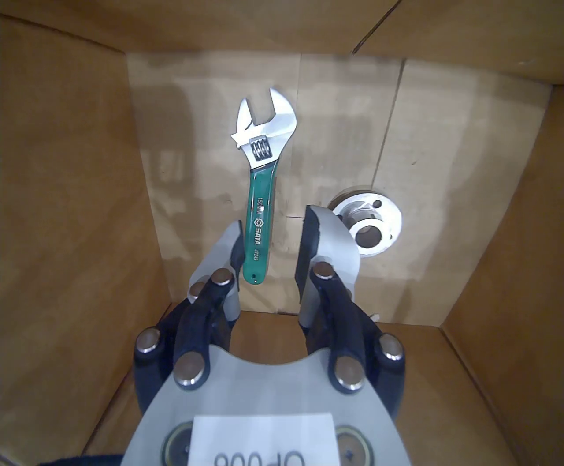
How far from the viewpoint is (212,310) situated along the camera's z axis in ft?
0.248

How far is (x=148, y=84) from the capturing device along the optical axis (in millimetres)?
134

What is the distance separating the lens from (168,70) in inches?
5.12

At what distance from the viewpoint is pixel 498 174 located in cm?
13.9

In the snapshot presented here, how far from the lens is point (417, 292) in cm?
19.1

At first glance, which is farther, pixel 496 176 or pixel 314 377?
pixel 496 176

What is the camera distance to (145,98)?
5.44 inches

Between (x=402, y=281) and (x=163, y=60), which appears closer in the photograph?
(x=163, y=60)

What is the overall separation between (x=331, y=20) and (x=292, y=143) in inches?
2.82

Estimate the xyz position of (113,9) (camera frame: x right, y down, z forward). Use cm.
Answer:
(-6.5, -8.7, 7.6)

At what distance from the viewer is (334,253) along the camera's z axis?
98mm

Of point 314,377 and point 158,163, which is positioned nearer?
point 314,377

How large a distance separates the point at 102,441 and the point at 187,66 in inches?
9.32

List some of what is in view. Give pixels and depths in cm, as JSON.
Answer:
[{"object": "wrench", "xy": [259, 194], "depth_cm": 14.7}, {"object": "metal flange", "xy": [367, 223], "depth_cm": 14.4}]

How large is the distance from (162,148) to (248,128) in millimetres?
67

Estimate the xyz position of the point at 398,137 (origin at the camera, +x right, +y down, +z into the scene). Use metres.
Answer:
(0.083, -0.058, 0.137)

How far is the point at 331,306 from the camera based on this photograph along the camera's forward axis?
0.243ft

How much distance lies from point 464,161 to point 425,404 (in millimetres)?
182
